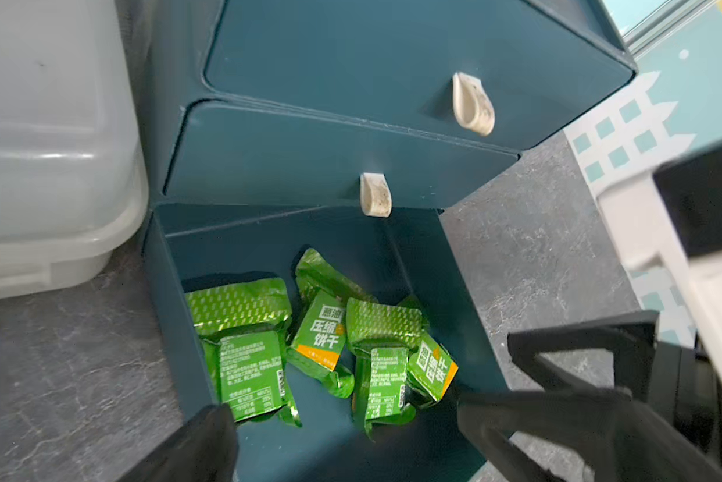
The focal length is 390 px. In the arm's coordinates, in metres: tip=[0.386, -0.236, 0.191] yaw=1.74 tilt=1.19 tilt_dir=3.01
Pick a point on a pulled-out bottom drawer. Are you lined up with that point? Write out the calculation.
Pulled-out bottom drawer: pixel (319, 478)
Going straight down, the gripper lands at: (222, 474)
Offset right in the image ≈ 0.057 m
Offset up in the image ≈ -0.001 m
Image right, in the arm's axes = (cos(yaw), sin(yaw)) = (cos(1.74), sin(1.74)) = (-0.168, 0.986)
Image up, in the arm's axes = (-sin(yaw), cos(yaw)) = (-0.986, -0.168)
Move = offset right × image right + offset up × image up = 0.057 × (-0.168, 0.986) + (-0.001) × (-0.986, -0.168) = (-0.009, 0.056) m
Goal = tip + move = (0.386, -0.236) + (-0.009, 0.056) = (0.377, -0.180) m
Length of the move = √((-0.009)² + 0.056²) = 0.057 m
Lined up (within 0.02 m)? 0.057 ≥ 0.02, so no
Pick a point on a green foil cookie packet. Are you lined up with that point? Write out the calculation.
Green foil cookie packet: pixel (242, 314)
Going straight down, the gripper lands at: (222, 474)
Offset right in the image ≈ -0.013 m (measured in the arm's xy plane; from this camera angle, the point appears right of the landing spot)
Offset up in the image ≈ 0.076 m
Image right, in the arm's axes = (cos(yaw), sin(yaw)) = (cos(1.74), sin(1.74)) = (-0.168, 0.986)
Image up, in the arm's axes = (-sin(yaw), cos(yaw)) = (-0.986, -0.168)
Move = offset right × image right + offset up × image up = -0.013 × (-0.168, 0.986) + 0.076 × (-0.986, -0.168) = (-0.073, -0.026) m
Goal = tip + move = (0.386, -0.236) + (-0.073, -0.026) = (0.313, -0.262) m
Length of the move = √((-0.073)² + (-0.026)²) = 0.077 m
Lined up (within 0.02 m)? 0.077 ≥ 0.02, so no
